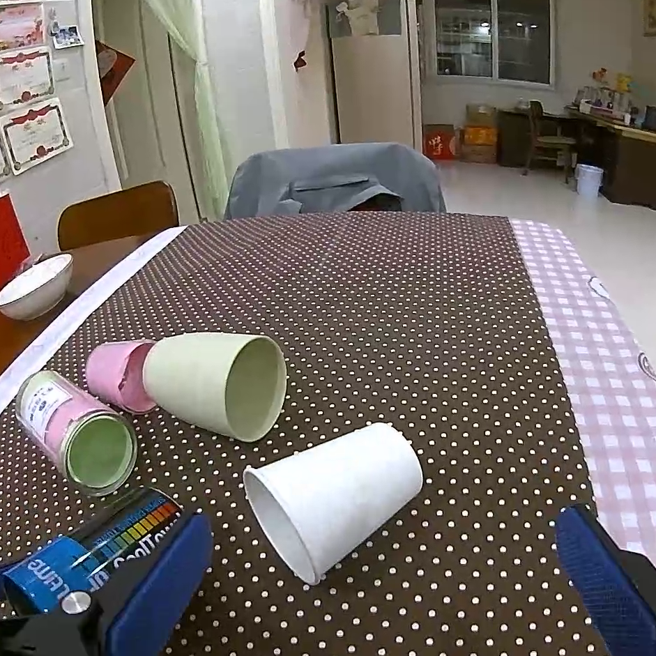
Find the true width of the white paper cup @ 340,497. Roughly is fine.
6 cm

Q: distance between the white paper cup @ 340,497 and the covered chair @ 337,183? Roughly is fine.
86 cm

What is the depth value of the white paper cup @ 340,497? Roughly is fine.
21 cm

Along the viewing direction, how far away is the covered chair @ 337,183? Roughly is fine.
90 cm

